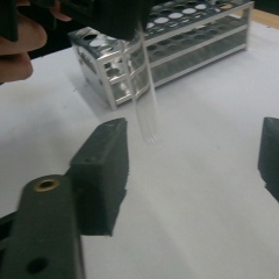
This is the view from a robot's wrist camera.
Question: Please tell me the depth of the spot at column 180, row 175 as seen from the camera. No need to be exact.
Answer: The photo places the spot at column 180, row 175 at a depth of 24 centimeters.

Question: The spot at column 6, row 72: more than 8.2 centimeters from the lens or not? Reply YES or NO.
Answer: YES

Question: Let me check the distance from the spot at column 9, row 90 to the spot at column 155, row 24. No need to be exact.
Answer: In the real scene, the spot at column 9, row 90 and the spot at column 155, row 24 are separated by 25 centimeters, point to point.

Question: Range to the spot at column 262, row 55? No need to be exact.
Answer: The distance from the camera to the spot at column 262, row 55 comes out to 37 centimeters.

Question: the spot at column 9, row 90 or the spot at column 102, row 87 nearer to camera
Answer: Between the spot at column 9, row 90 and the spot at column 102, row 87, the lens is nearest to the spot at column 102, row 87.

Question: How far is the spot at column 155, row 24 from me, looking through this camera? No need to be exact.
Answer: From where the picture was taken, the spot at column 155, row 24 is about 33 centimeters away.

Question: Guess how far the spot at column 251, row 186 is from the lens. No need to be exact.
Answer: The spot at column 251, row 186 lies at roughly 22 centimeters from the camera.

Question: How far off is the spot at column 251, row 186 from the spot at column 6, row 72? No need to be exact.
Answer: Straight-line distance, the spot at column 6, row 72 to the spot at column 251, row 186: 22 centimeters.

